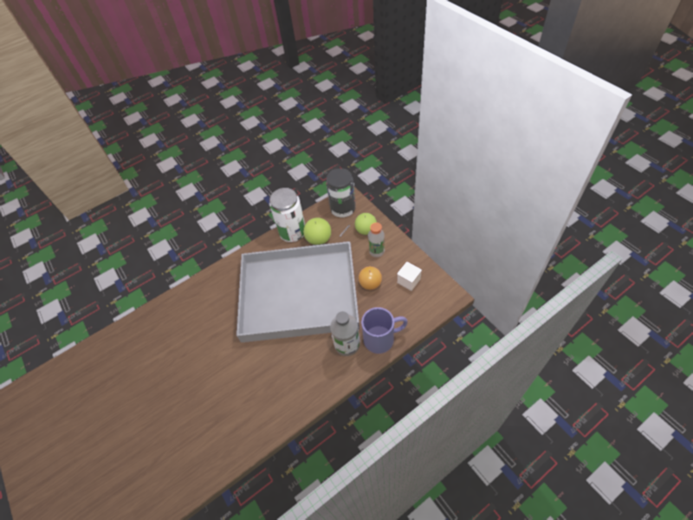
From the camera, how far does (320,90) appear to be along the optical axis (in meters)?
2.78

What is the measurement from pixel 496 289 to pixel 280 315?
84.7cm

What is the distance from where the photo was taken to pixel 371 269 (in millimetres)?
1201

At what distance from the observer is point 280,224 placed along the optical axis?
1283 mm

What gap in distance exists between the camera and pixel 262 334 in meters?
1.14

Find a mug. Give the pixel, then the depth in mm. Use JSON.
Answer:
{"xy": [379, 326], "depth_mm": 1163}

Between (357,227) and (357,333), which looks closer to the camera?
(357,333)

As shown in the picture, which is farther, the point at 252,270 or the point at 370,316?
the point at 252,270

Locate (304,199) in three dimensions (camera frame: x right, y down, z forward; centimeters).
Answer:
(-20.9, -30.0, 227.5)

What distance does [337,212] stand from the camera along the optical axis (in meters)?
1.37

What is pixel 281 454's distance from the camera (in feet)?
5.23

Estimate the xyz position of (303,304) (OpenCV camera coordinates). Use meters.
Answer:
(-0.114, 0.119, 1.219)

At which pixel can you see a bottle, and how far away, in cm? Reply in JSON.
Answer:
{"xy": [376, 240], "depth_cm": 122.9}

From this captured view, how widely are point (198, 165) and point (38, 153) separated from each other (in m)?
0.72

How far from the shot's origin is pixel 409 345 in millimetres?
1132

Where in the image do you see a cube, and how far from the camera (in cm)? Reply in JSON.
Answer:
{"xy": [409, 276], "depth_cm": 119.4}

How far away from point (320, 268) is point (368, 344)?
0.930ft

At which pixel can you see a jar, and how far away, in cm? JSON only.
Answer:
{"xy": [340, 192], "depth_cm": 129.2}

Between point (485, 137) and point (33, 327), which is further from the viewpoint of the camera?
point (33, 327)

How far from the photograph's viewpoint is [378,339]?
1.06 meters

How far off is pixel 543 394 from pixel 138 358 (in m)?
1.35
